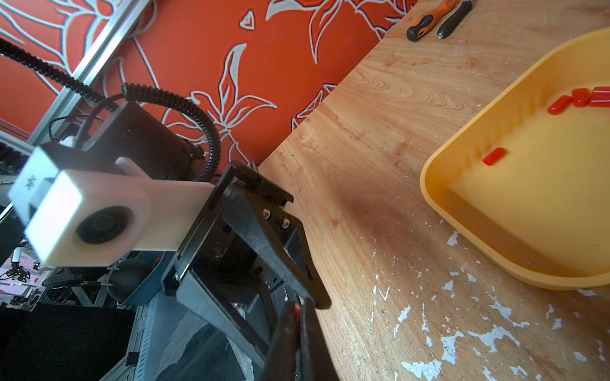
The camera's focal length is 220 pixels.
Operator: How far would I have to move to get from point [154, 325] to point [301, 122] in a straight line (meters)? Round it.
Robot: 0.67 meters
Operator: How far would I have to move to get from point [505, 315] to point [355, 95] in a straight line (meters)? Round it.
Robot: 0.48 meters
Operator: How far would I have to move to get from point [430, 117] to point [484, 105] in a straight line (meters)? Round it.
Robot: 0.07 meters
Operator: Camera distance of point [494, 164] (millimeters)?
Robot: 288 millimeters
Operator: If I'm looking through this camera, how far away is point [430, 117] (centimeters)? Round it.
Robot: 39 centimeters
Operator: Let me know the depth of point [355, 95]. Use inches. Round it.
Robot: 22 inches
